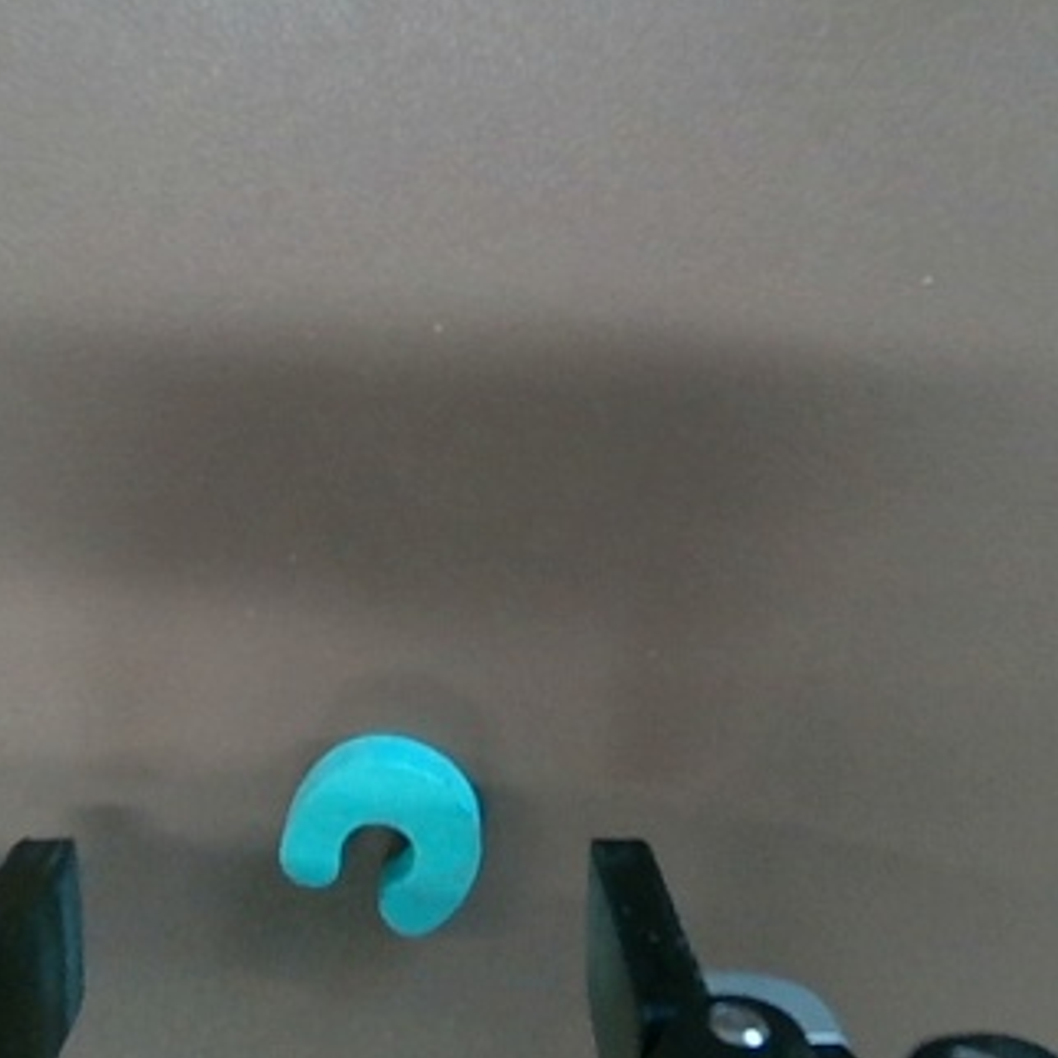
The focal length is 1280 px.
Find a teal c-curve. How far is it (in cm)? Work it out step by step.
Position in the image: (392, 767)
Opposite edges: (301, 785), (479, 871)
Apparent size = sqrt((479 - 301)**2 + (871 - 785)**2) = 198 px
Actual size ~ 2.5 cm
Distance from the camera = focal length * actual size / apparent size = 1280 * 2.5 / 198 = 16.2 cm
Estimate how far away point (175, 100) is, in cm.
14.7
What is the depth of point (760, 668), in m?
0.16
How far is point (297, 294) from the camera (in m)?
0.15
